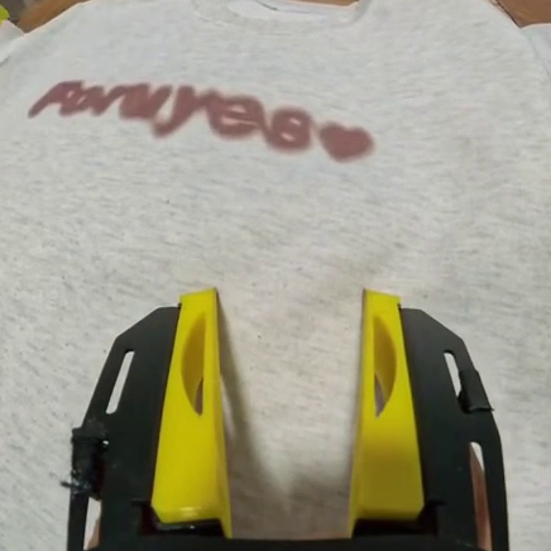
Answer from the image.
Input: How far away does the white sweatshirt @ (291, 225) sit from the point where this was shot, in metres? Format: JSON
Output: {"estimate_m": 0.196}
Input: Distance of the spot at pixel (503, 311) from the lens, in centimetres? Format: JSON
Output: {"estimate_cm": 16.8}
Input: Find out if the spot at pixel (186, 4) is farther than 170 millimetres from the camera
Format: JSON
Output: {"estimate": true}
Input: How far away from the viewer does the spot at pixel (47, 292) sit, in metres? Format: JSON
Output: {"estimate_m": 0.188}
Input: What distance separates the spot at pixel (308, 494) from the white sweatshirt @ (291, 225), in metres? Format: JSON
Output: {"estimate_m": 0.137}
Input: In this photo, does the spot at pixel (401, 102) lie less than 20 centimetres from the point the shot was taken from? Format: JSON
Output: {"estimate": false}
